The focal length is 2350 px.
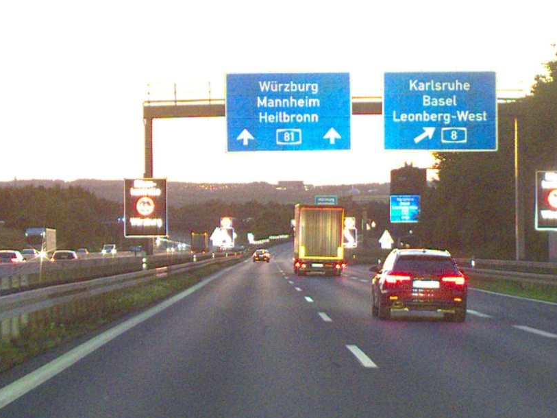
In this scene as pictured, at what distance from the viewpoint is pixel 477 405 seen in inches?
842

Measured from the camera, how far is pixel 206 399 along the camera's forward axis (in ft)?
71.5

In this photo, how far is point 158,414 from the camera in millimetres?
19664

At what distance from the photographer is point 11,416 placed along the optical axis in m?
19.3

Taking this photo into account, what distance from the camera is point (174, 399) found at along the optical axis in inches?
854
